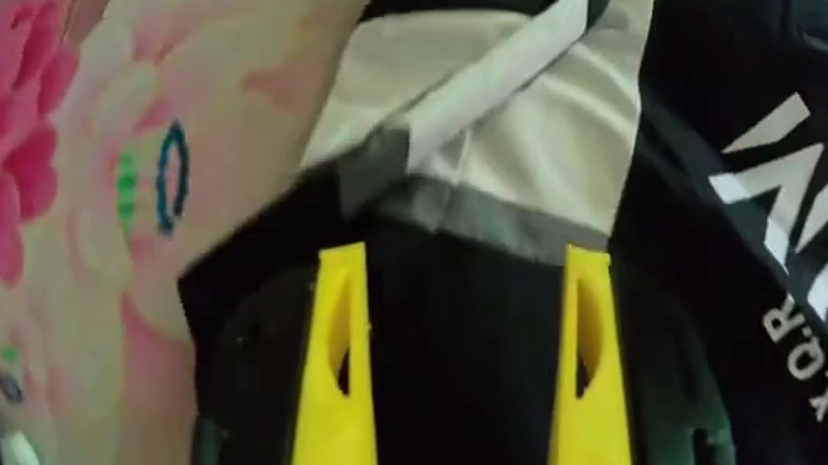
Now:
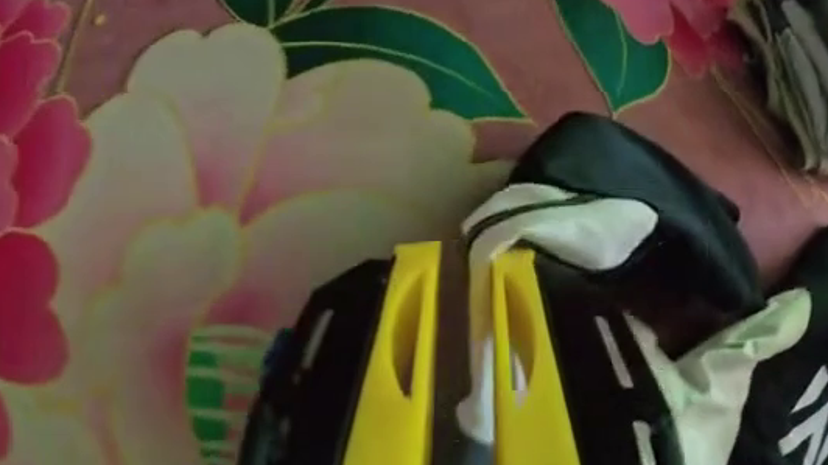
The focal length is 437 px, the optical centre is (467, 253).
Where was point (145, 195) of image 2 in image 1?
[107, 71]
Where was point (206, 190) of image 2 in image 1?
[139, 52]
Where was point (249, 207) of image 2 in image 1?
[163, 51]
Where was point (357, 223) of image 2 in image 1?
[227, 36]
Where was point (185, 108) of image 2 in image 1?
[133, 12]
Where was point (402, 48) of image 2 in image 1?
out of view
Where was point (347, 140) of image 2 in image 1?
out of view
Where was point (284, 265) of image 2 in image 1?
[179, 79]
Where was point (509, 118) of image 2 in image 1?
out of view
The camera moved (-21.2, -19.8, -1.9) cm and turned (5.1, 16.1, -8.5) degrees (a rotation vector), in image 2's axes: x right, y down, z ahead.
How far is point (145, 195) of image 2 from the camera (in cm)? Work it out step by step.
Match in image 1: (107, 71)
Lens distortion: too large to triangulate
Depth by eye ~ 28.6 cm
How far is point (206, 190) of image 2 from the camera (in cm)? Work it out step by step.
Match in image 1: (139, 52)
Lens distortion: too large to triangulate
Depth by eye ~ 30.0 cm
